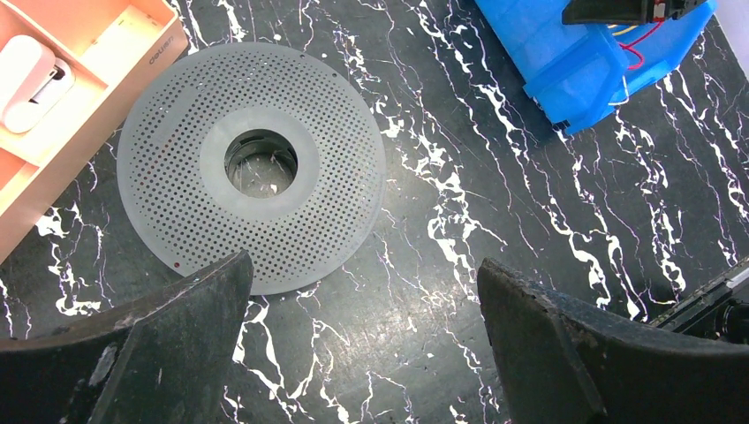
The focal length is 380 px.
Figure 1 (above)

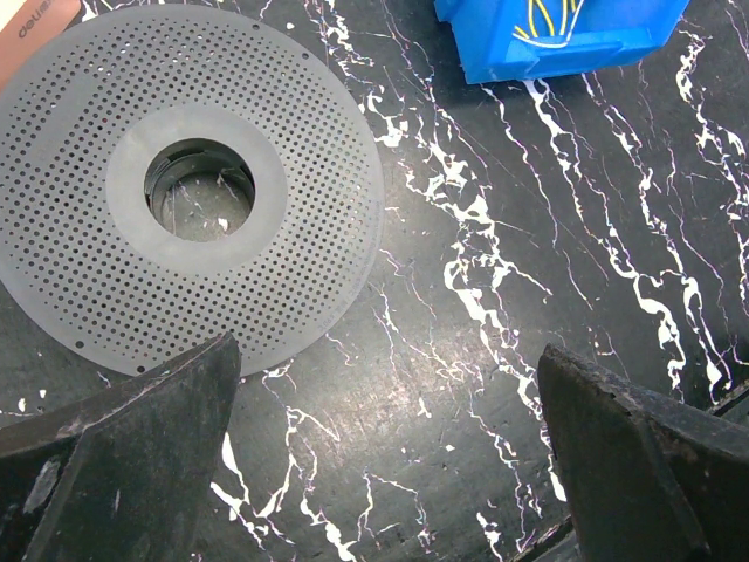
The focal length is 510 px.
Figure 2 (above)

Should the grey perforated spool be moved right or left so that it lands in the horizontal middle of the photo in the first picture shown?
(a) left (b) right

b

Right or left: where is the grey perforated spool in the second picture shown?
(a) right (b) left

b

